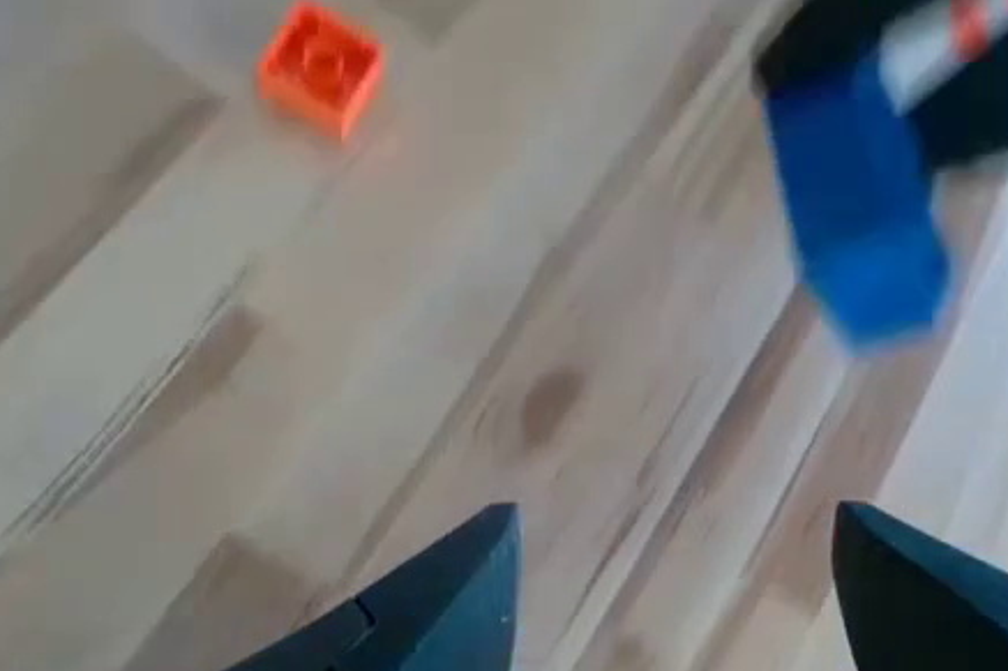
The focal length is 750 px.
### Sweeping the gripper from the image's left edge toward its right edge, which object does it meet first, the blue block seen at [854, 176] or the orange block seen at [319, 70]?
The orange block.

### Taking min over x of the image's centre point and the blue block seen at [854, 176], which would be picked, the object or the centre?
The centre.

### Assuming identical actual sizes, which would cover fewer pixels: the orange block seen at [319, 70] or the blue block seen at [854, 176]?
The orange block.

### A robot reported the blue block seen at [854, 176] as the less distant object compared with the orange block seen at [319, 70]. Was that report accurate?
Yes.

